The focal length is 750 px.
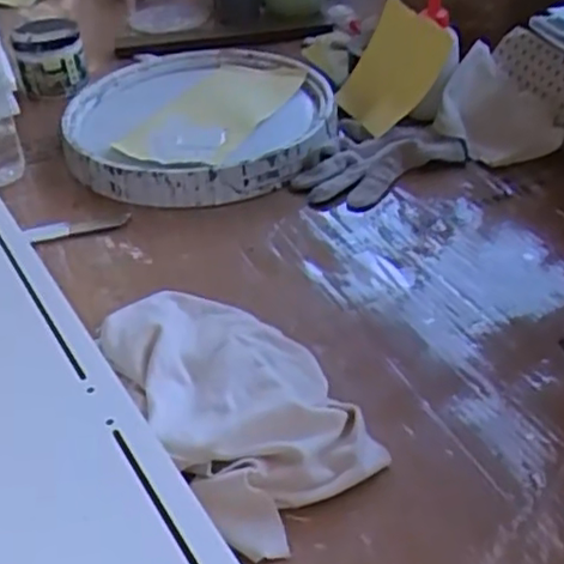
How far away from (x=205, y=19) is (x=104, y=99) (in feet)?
0.862

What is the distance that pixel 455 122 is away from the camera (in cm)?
73.6

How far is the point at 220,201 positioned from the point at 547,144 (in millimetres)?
317

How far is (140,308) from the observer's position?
0.579 meters

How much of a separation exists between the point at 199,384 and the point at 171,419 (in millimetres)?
39

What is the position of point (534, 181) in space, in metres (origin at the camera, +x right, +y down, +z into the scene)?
(0.236, -0.094, 0.704)

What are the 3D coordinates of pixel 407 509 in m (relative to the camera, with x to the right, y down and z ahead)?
(0.075, 0.136, 0.446)

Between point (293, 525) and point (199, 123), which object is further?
point (199, 123)

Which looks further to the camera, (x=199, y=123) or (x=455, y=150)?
(x=199, y=123)

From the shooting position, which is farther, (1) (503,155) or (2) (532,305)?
(1) (503,155)

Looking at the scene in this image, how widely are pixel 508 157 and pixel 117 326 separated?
1.327 feet

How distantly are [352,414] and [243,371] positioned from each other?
81 millimetres

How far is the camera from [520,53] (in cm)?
73.6

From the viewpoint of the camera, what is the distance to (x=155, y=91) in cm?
90.6

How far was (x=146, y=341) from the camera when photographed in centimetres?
54.2

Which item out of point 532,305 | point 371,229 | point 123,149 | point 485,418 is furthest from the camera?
point 123,149

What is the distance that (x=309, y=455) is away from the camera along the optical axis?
0.453 metres

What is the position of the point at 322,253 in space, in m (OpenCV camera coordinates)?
(0.036, -0.025, 0.666)

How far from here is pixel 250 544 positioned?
427mm

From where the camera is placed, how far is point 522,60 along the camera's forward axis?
2.407 ft

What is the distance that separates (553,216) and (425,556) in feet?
1.177

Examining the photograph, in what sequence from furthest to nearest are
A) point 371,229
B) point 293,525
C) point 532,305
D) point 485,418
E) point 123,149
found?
point 123,149, point 371,229, point 532,305, point 485,418, point 293,525

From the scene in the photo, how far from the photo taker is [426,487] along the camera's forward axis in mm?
457
